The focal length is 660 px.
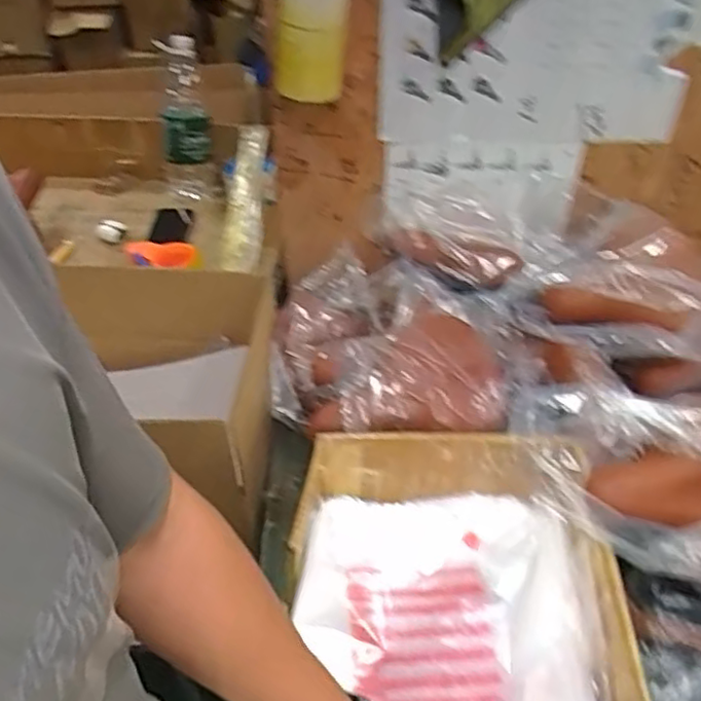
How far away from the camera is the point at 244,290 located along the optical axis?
98.2cm

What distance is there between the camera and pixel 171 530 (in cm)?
44.0

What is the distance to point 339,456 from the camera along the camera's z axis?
0.756 m

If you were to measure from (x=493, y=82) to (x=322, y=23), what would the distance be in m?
0.256

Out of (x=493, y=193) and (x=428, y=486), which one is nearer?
(x=428, y=486)

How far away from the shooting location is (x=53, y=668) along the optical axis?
0.240m

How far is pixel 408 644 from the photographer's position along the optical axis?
73.3 centimetres

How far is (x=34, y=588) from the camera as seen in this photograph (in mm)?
231

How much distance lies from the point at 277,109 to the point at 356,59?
0.135 m

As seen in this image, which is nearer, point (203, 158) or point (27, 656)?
point (27, 656)

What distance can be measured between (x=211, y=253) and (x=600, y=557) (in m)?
0.847

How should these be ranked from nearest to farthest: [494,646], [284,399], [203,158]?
[494,646] < [284,399] < [203,158]

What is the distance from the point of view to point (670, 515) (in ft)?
2.189

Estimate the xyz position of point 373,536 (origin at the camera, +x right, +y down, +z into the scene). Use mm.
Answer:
(27, 217, 799)

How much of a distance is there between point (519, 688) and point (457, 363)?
0.345 meters

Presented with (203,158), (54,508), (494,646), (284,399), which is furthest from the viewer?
(203,158)

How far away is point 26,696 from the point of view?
22.4 centimetres

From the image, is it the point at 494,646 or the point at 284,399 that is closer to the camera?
the point at 494,646

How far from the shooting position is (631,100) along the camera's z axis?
2.906 feet

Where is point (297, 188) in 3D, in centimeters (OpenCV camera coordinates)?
(-8.3, -25.4, 101.6)

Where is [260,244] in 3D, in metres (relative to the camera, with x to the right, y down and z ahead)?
(-0.165, -0.196, 1.197)

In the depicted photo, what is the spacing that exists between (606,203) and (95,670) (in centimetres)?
87.2

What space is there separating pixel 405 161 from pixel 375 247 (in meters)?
0.144
